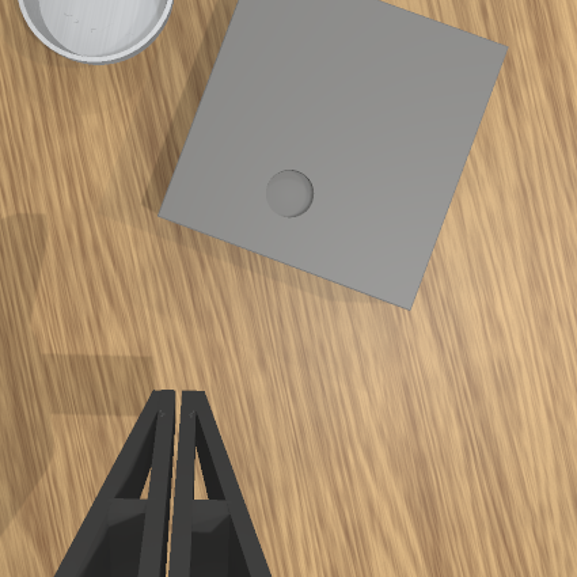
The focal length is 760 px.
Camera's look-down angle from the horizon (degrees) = 85
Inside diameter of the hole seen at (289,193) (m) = 0.018
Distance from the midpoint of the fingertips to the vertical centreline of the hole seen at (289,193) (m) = 0.053
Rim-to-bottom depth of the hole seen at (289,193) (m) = 0.003
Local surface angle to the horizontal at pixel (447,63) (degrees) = 0
